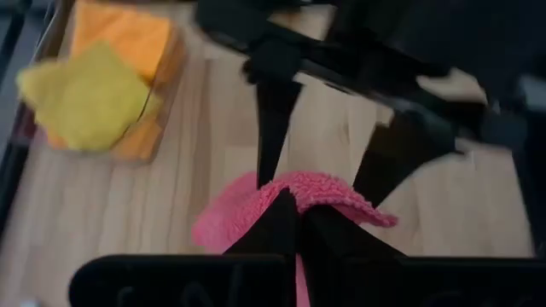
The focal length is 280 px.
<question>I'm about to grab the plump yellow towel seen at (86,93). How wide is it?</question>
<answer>about 112 millimetres</answer>
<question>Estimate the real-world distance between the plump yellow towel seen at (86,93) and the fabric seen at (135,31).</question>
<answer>about 129 millimetres</answer>
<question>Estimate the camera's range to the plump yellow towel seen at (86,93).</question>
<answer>about 314 millimetres</answer>
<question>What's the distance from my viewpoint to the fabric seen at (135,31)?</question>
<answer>about 387 millimetres</answer>
